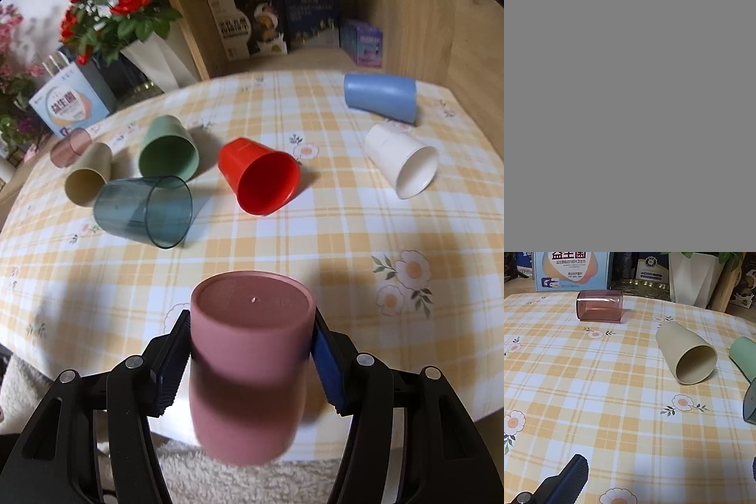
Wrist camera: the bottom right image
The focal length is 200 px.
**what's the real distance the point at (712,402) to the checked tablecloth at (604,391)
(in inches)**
6.2 in

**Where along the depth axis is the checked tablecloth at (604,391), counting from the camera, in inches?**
11.4 in

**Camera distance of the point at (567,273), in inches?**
23.6 in

